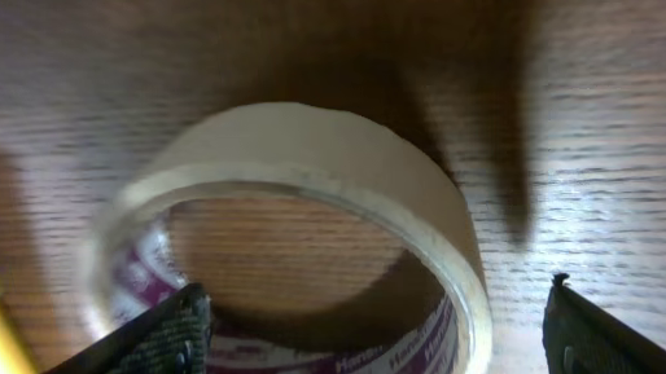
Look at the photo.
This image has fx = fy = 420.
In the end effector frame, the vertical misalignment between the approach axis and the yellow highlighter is 0.04 meters down.
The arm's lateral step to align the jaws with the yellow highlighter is 0.12 meters to the left.
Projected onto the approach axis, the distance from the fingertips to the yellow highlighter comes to 0.02 meters.
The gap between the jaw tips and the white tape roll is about 0.04 meters.
